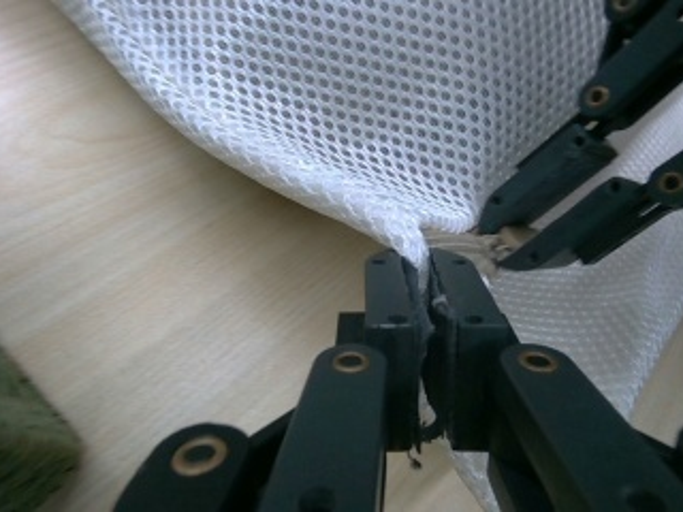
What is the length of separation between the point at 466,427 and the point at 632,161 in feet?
0.55

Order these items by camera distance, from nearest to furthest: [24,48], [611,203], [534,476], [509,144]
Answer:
[534,476] → [611,203] → [509,144] → [24,48]

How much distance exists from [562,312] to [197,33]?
0.16 m

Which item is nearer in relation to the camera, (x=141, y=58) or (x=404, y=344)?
(x=404, y=344)

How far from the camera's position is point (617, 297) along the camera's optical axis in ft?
0.52

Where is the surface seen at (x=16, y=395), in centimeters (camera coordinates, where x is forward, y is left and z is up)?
(11.9, 7.9, -3.4)

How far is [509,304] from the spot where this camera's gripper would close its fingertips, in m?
0.06

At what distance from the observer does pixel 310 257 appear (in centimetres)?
17.6

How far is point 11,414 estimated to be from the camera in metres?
0.10

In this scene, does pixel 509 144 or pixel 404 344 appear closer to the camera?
pixel 404 344

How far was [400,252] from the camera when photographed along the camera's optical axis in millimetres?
95

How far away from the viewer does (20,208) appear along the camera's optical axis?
0.17m

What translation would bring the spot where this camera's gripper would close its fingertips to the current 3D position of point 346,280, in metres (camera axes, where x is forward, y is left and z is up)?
(0.061, 0.016, -0.002)

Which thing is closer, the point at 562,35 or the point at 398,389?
the point at 398,389

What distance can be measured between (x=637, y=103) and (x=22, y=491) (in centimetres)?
17.7

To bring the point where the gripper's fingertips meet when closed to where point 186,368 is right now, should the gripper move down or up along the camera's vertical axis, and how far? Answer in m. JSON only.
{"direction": "down", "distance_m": 0.028}

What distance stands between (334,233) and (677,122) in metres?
0.17

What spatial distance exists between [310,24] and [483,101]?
0.06 meters

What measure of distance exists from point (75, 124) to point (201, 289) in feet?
0.29

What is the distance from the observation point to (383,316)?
0.07 metres

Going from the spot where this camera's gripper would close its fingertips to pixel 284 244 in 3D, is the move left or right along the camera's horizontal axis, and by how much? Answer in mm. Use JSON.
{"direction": "left", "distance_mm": 40}

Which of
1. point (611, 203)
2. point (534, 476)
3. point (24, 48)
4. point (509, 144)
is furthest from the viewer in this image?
point (24, 48)

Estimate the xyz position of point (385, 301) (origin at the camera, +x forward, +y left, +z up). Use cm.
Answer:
(8.0, -0.8, -0.8)

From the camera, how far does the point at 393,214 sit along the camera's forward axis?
9.8cm

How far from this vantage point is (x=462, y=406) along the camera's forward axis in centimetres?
7.4

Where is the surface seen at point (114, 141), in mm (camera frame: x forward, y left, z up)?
(189, 89, 45)

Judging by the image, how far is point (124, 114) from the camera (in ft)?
0.64
